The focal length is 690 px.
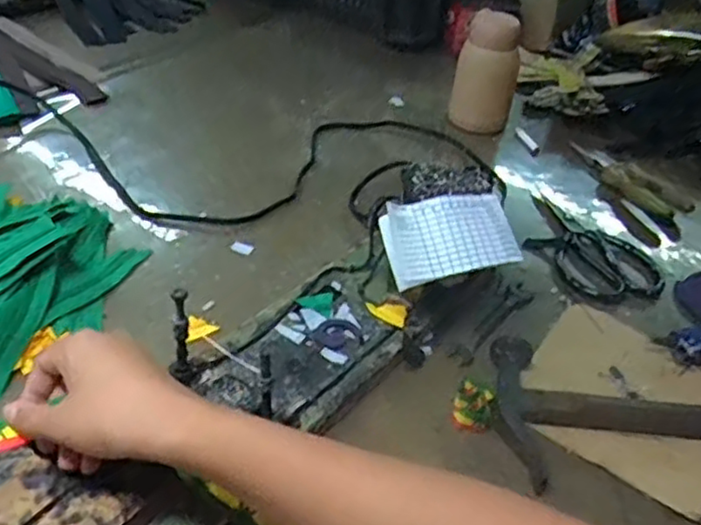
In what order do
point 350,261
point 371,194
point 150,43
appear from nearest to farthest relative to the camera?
1. point 350,261
2. point 371,194
3. point 150,43

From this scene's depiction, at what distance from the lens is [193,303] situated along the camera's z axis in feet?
1.928

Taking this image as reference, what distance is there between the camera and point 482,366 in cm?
54.0

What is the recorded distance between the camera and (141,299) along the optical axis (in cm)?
58.2

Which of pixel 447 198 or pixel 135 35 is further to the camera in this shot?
pixel 135 35

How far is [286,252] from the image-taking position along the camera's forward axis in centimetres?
65.6

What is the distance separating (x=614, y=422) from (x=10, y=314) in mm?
450

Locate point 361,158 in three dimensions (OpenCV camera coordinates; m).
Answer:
(0.013, -0.123, 0.816)

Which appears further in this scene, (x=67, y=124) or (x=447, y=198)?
(x=67, y=124)

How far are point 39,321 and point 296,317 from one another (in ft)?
0.637

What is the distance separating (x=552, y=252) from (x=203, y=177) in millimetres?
381

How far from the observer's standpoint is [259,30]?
111.6cm

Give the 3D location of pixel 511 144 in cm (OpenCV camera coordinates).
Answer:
(20.7, -15.1, 88.7)

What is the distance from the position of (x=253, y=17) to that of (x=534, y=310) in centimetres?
74.2

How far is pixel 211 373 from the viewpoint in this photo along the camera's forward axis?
0.493 meters

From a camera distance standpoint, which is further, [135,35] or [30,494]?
[135,35]

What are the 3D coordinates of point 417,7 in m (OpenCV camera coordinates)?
(0.102, -0.390, 1.055)

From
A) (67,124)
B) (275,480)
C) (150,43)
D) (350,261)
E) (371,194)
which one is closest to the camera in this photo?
(275,480)

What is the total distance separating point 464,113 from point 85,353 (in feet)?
2.002

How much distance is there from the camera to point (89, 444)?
35.4 centimetres

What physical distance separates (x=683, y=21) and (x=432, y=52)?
0.557 m

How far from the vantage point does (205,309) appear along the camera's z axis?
1.904ft

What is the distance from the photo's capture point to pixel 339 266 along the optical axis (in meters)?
0.609
